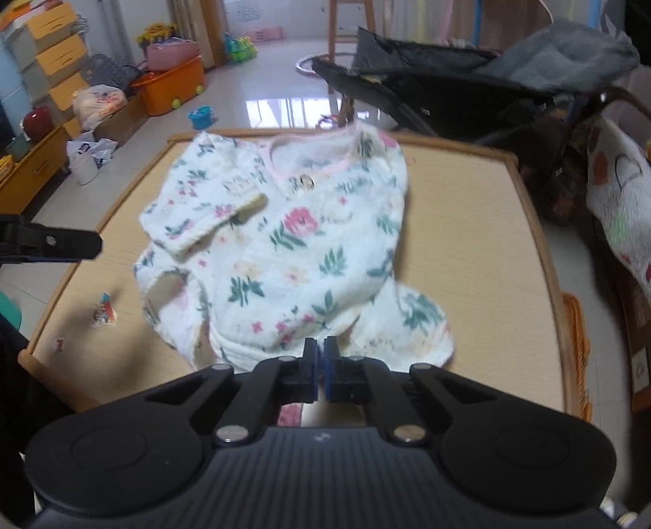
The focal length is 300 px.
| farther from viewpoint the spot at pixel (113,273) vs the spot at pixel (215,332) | The spot at pixel (113,273). |
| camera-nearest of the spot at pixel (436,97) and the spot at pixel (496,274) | The spot at pixel (496,274). |
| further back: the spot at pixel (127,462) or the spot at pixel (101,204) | The spot at pixel (101,204). |
